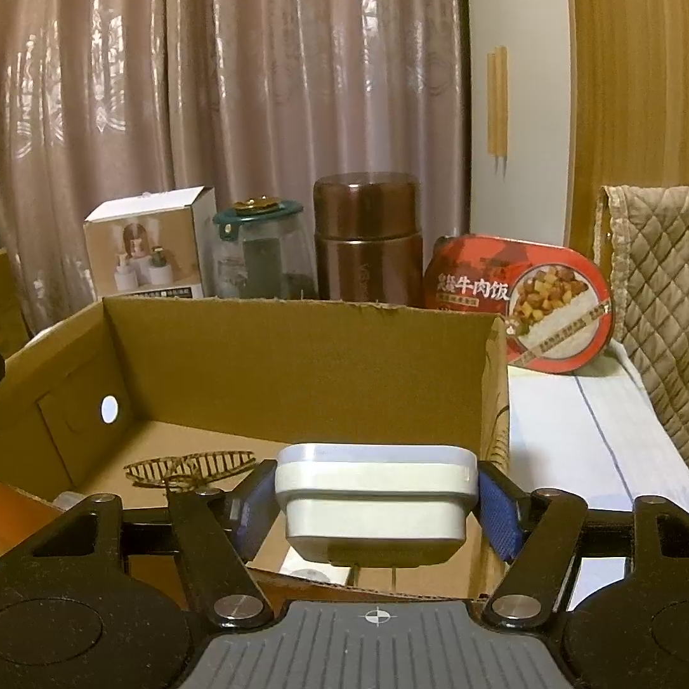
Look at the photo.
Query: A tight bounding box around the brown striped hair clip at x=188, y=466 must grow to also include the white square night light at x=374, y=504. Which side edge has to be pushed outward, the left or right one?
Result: Right
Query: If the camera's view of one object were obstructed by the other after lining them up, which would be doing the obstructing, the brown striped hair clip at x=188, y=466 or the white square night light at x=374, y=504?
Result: The white square night light
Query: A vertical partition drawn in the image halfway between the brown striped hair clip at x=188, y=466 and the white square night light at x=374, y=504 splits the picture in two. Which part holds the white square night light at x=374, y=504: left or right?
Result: Right
